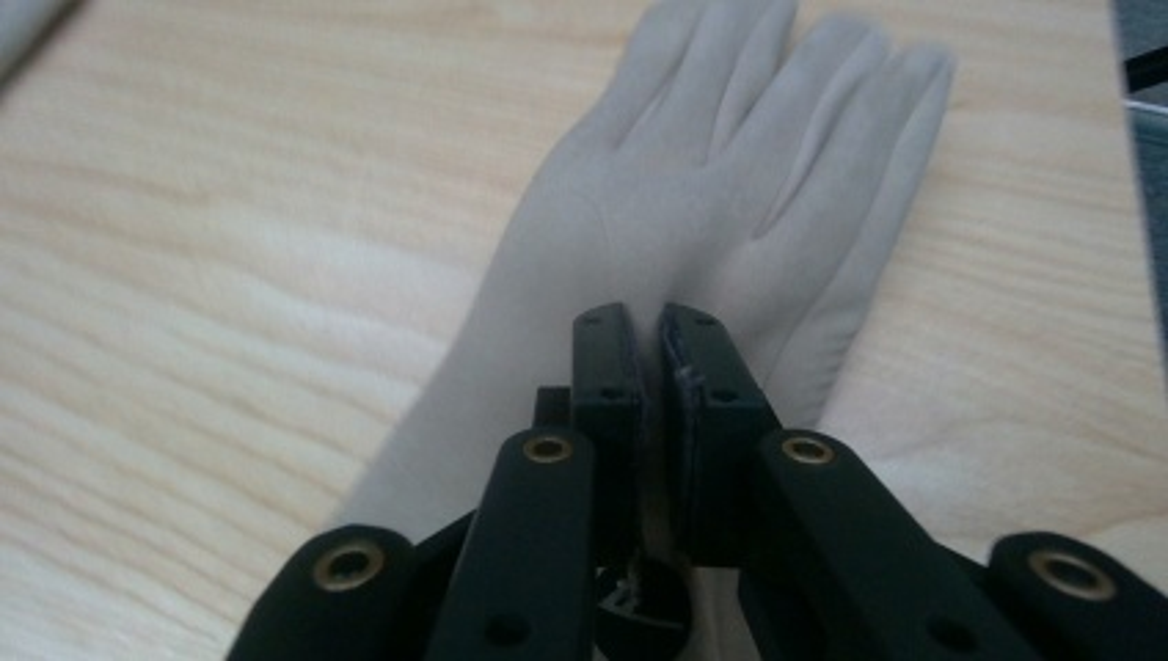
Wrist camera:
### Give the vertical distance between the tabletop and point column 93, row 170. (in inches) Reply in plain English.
It's 0.0 inches up.

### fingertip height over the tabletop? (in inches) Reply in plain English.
The tips are 0.7 inches up.

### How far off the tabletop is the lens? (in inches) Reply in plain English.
The camera is at 4.7 inches.

